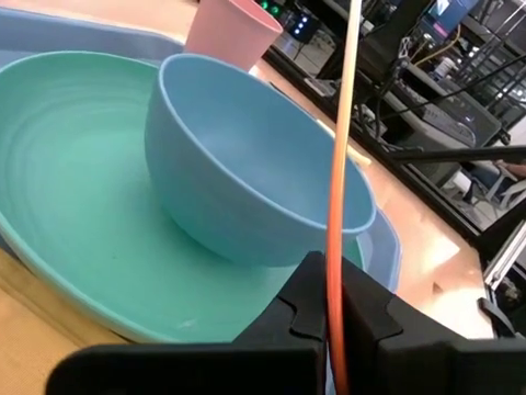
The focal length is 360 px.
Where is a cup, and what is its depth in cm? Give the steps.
Pixel: (233, 32)
Edge pixels: (194, 18), (271, 42)
Apparent span = √((271 − 194)² + (42 − 18)²) = 81 px
Real span ≈ 7.5 cm
Distance = focal length × real span ÷ apparent span = 360 × 7.5 ÷ 81 = 33.3 cm
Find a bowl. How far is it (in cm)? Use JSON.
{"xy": [238, 149], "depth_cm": 26.5}
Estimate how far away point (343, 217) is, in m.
0.23
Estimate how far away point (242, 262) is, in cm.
19.6
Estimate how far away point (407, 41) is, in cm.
58.3
